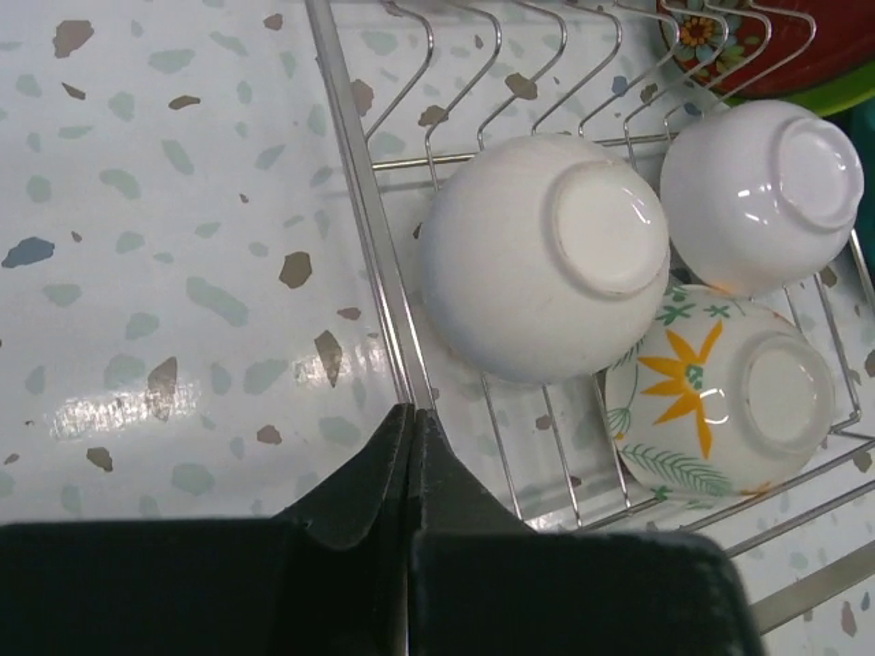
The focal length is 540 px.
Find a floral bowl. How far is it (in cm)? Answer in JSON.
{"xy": [721, 399], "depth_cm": 23.3}
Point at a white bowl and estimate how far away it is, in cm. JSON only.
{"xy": [544, 235], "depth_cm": 19.7}
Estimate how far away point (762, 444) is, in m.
0.233
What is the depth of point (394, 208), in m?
0.279
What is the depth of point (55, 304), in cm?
22.4
